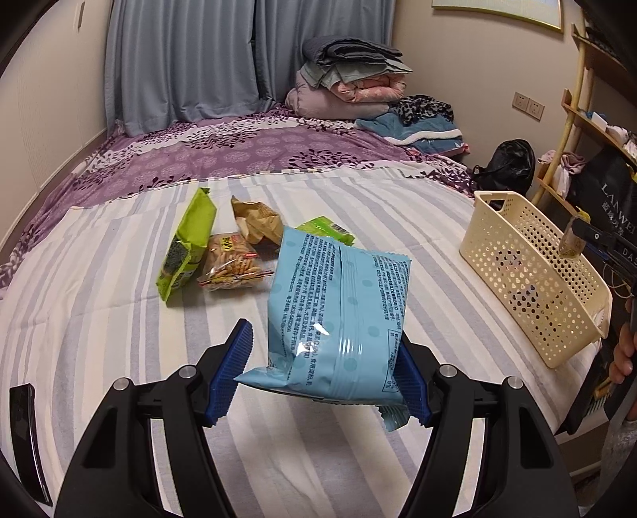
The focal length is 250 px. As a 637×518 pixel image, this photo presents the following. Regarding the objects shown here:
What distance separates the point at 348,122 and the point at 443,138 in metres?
0.539

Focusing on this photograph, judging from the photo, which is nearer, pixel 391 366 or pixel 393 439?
pixel 391 366

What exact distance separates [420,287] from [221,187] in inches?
21.01

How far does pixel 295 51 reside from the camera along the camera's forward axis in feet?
3.689

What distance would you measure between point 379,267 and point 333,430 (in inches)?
5.57

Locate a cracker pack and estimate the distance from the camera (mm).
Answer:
[233,267], 249 mm

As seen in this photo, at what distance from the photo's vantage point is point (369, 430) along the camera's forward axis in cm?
16.5

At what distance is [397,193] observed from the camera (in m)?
0.504

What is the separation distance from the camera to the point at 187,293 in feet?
0.848

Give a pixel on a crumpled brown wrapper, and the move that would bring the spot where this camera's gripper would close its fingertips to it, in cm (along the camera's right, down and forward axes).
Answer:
(257, 221), offset (-6.8, -8.1, 14.8)

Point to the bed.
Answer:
(100, 319)

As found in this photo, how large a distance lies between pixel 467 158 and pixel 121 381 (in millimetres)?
1509

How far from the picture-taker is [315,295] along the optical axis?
10.1 centimetres

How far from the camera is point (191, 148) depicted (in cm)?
82.3

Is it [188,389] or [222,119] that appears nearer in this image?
[188,389]

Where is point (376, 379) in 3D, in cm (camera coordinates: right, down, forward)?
(2.2, 4.4, 8.2)

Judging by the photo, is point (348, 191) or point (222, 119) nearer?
point (348, 191)

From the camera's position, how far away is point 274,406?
180 mm

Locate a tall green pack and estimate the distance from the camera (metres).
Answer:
(187,247), 0.215 metres

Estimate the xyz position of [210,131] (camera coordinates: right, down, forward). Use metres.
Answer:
(-0.509, -0.627, 0.984)

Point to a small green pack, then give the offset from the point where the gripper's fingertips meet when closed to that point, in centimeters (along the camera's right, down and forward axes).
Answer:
(327,229), offset (1.5, -7.7, 19.7)

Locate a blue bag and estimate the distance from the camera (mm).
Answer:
(339, 311), 97 mm

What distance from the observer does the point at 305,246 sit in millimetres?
126
